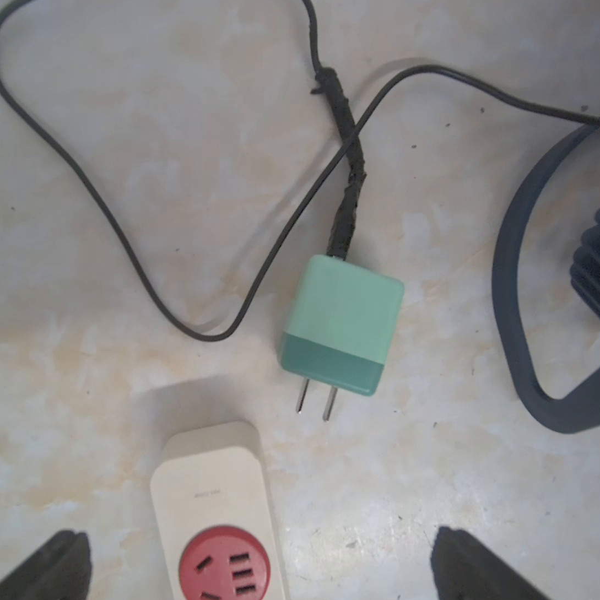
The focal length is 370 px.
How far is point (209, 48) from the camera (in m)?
0.155
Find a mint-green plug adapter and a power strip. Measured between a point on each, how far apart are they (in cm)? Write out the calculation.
Mint-green plug adapter: pixel (349, 301), depth ≈ 14.4 cm
Power strip: pixel (210, 482), depth ≈ 14.6 cm
Difference across the image ≈ 8.6 cm
Depth difference = 14.6 - 14.4 = 0.2 cm
Distance = sqrt(difference across the image^2 + depth difference^2) = sqrt(8.6^2 + 0.2^2) = 8.6 cm
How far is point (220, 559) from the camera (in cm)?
14.7
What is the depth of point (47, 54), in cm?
15.4
